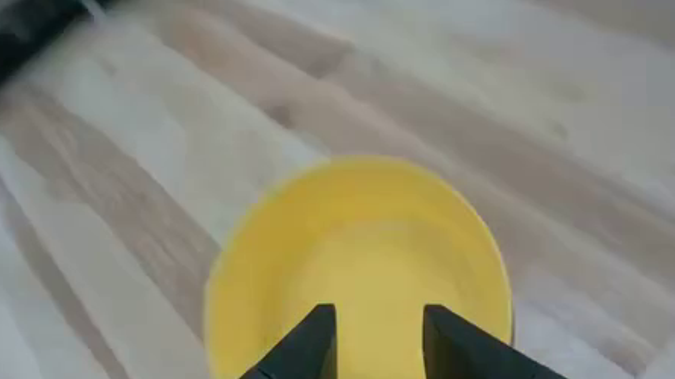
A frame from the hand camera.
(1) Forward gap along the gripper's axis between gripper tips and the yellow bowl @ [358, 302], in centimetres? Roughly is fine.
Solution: Approx. 11cm
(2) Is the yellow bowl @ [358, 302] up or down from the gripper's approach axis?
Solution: Down
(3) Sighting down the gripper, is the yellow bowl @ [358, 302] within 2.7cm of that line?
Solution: No
